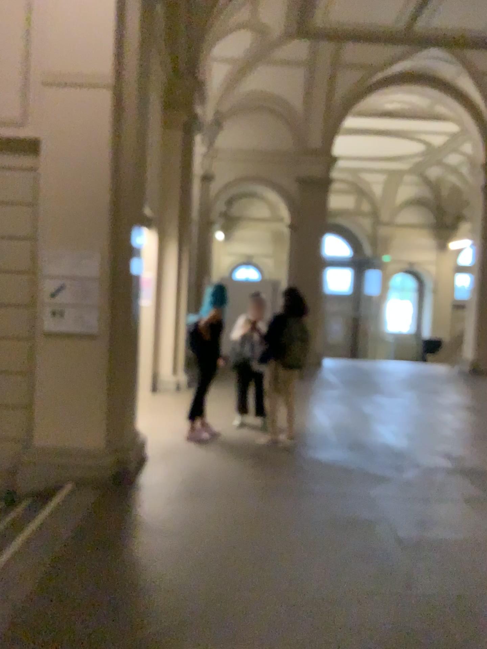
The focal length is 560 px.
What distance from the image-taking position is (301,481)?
4.57 metres

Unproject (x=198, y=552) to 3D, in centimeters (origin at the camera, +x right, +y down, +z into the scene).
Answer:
(-28, 136, 328)

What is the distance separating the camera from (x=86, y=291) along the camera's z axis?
4.35 m

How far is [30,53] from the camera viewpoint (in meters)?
4.29

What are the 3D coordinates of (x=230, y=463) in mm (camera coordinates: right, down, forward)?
(-122, 1258, 4945)

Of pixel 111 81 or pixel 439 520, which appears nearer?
pixel 439 520

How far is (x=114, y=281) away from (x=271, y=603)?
270cm

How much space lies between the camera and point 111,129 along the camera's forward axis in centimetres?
436

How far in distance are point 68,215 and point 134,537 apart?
245 cm

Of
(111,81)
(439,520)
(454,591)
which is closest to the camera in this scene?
(454,591)

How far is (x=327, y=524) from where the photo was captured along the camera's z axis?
12.3 ft

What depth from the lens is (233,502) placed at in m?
4.09

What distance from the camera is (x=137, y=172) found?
469 centimetres

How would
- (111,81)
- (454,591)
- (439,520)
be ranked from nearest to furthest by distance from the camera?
(454,591)
(439,520)
(111,81)

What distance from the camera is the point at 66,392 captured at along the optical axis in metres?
4.42

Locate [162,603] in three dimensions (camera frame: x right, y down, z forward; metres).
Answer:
(-0.40, 1.38, 2.73)

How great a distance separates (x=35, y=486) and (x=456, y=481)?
11.3 feet

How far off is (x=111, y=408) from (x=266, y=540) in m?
1.79

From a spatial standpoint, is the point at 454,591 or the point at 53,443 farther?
the point at 53,443

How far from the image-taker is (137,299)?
474 cm

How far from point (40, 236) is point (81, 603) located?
2751 millimetres

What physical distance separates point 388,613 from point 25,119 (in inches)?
166
